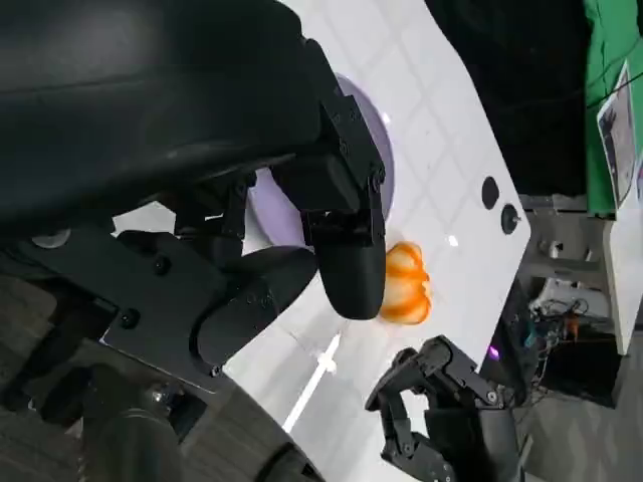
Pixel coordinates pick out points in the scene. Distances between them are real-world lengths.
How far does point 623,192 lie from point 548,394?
5.948 feet

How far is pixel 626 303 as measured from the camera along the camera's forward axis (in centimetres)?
113.9

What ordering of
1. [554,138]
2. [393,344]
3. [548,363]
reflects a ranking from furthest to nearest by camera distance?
[548,363] → [554,138] → [393,344]

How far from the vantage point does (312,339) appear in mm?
426

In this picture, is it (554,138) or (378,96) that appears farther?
(554,138)

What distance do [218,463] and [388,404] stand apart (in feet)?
3.12

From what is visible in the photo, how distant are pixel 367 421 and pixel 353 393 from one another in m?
0.05

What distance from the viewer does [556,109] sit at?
2.723 feet

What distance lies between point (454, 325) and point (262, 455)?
2.633 feet

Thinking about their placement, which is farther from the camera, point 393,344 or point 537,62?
point 537,62

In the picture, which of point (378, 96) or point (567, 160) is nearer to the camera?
point (378, 96)

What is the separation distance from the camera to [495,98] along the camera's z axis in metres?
0.88

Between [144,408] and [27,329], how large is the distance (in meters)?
0.46

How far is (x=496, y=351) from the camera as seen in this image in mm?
1231

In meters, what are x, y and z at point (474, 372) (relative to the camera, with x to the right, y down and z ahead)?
(0.109, 0.096, 0.290)

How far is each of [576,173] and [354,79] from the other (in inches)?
28.50

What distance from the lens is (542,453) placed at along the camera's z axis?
7.524 feet

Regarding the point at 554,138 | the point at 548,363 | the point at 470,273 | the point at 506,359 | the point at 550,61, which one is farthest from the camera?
the point at 548,363

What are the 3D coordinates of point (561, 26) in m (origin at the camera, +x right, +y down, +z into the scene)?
(0.432, -0.401, 0.721)

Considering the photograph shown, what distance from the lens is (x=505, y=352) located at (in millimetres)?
1247

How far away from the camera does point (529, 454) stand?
2.20 m

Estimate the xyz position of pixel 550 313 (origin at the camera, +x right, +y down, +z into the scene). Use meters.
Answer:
(1.272, 0.408, 2.241)

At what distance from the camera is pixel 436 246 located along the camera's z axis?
57.4 centimetres
